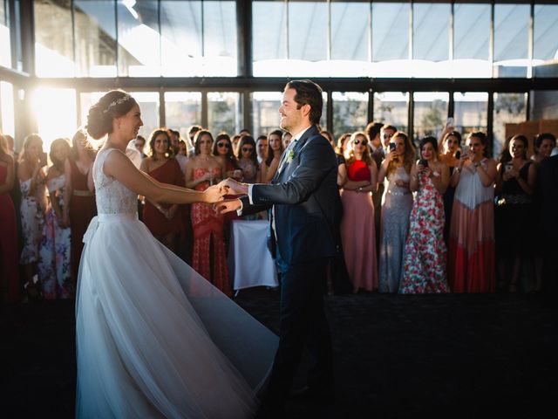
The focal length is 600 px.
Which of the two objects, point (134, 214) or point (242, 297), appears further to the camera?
point (242, 297)

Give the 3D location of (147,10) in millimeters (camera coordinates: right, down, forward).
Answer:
(-2536, -3850, 11500)

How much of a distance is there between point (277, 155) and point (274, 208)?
3.87m

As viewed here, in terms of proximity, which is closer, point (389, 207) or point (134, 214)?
point (134, 214)

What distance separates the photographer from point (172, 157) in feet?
22.4

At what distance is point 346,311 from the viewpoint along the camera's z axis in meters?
5.99

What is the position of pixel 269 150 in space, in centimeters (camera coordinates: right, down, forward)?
(-11, -73, 740)

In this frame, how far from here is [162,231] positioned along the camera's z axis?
6746 mm

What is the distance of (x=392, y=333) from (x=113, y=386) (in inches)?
114

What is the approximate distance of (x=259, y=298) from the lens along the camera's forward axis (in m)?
6.63

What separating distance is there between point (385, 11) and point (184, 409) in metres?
10.3

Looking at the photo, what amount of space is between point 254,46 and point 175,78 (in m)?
1.65

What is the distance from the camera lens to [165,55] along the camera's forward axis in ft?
37.2

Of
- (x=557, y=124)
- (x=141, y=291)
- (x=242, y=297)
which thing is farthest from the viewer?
(x=557, y=124)

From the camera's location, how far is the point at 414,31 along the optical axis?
38.0 feet

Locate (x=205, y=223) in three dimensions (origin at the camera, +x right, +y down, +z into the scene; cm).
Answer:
(-83, 15, 669)

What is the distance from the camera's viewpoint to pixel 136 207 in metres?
3.39

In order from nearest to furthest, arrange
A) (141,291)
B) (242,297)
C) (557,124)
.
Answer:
(141,291) < (242,297) < (557,124)

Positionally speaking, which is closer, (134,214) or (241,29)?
(134,214)

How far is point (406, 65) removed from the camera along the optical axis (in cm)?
1150

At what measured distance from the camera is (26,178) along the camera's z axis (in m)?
6.71

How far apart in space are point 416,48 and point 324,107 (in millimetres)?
2126

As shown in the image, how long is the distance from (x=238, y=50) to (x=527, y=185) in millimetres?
6520
